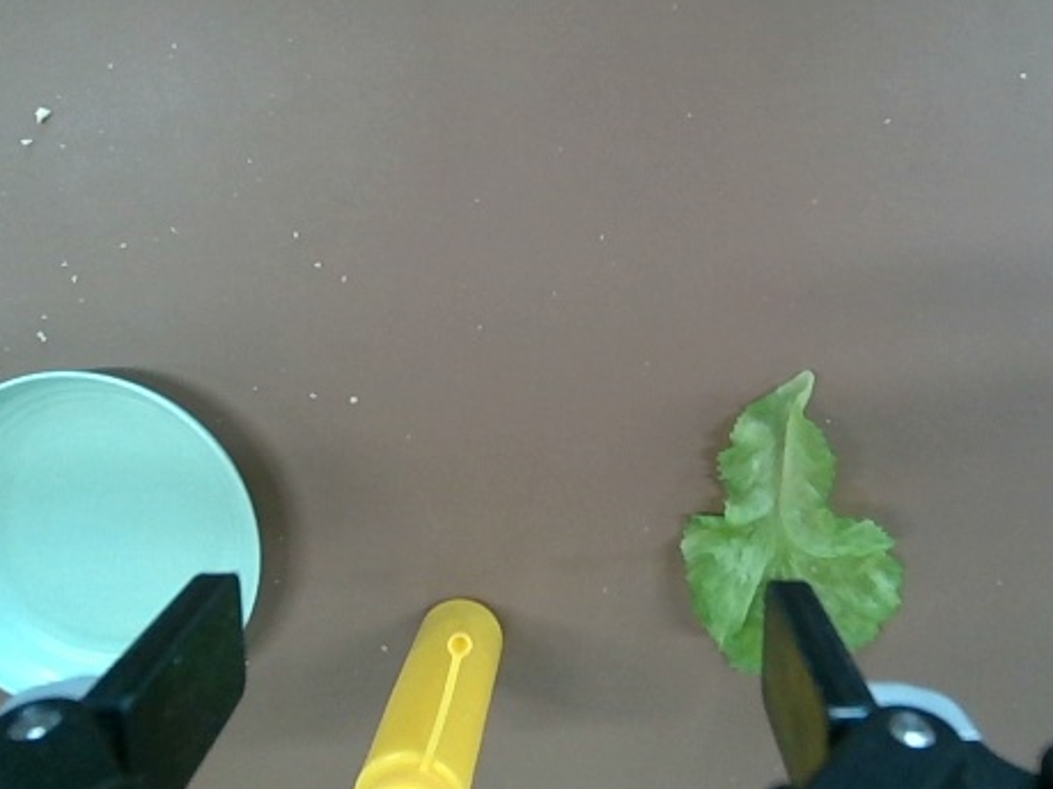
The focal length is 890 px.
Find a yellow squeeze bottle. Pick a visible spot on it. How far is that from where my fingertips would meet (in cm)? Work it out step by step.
Where the fingertips would meet: at (512, 600), depth ≈ 16.4 cm
Yellow squeeze bottle: at (418, 767), depth ≈ 36.6 cm
Forward = object depth - fingertip depth = 36.6 - 16.4 = 20.2 cm
Right of the fingertips ≈ -5.2 cm
Down from the fingertips ≈ 14.4 cm
Total distance = √(forward² + right² + down²) = √(20.2² + (-5.2)² + 14.4²) = 25.3 cm
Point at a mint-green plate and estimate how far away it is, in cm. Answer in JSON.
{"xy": [72, 496], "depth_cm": 49.7}
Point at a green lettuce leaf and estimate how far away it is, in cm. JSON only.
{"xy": [776, 530], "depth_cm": 47.9}
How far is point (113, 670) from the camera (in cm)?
11.7
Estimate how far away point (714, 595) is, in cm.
47.5
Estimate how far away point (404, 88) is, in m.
0.468
